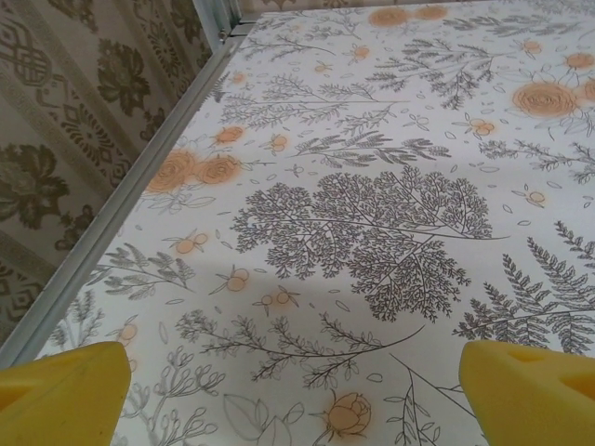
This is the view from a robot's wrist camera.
depth to the side rail at [139, 190] (cm) = 28.6
far object the surface at [50, 30] vs the surface at [105, 66] = surface at [105, 66]
depth reading for the surface at [475, 194] (cm) = 21.9
the surface at [327, 205] distance from lens (cm) = 23.4
the surface at [374, 412] compared to the surface at [148, 297], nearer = surface at [374, 412]
